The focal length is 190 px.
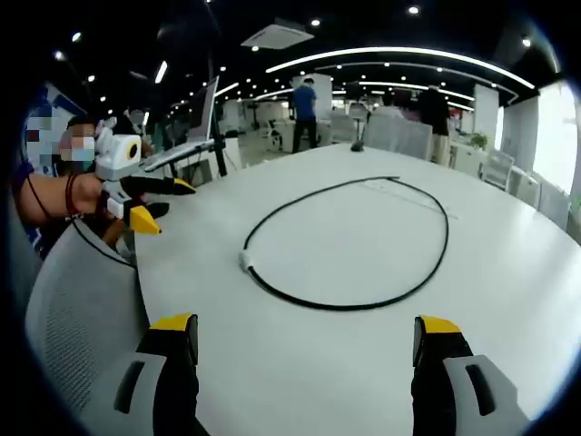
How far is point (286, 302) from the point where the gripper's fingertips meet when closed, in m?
0.104

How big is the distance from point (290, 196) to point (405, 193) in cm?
31.5

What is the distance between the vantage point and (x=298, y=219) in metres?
0.384

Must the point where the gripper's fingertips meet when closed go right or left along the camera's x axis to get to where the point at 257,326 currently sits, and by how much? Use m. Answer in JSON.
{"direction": "left", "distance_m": 0.051}

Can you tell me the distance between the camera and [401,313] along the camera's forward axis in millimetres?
190

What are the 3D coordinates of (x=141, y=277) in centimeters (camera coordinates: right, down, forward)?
(-28.3, 9.2, 25.1)

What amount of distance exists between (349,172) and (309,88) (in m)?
3.275

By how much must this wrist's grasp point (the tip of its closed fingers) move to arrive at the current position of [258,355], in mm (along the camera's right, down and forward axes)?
(-46, 72, 38)

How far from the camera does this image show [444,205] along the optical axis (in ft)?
1.337

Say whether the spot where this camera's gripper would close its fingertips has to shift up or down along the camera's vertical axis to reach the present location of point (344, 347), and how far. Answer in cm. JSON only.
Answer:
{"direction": "down", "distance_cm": 6.3}

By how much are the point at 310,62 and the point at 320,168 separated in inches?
212.26

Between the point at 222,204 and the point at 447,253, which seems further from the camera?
the point at 222,204

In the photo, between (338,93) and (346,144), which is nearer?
(346,144)

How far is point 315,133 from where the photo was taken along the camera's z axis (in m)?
3.410

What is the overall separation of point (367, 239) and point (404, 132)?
104.4cm

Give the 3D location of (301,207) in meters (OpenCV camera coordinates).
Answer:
(0.007, -0.042, 0.427)

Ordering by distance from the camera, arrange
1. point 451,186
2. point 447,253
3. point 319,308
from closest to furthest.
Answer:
point 319,308
point 447,253
point 451,186

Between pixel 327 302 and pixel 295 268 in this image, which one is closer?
pixel 327 302

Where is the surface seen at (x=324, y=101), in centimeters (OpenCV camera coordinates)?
(68.1, -327.9, 424.9)

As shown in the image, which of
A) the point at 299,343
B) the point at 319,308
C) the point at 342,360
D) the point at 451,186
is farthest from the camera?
the point at 451,186

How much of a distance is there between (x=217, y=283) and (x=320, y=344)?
0.536 feet

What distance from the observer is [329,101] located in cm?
428.8

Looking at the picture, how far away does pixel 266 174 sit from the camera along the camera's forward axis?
0.646m

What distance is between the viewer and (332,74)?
14.077ft

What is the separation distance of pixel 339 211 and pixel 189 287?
1.048ft

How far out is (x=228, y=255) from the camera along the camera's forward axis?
302 millimetres

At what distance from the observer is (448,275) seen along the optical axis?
224 millimetres
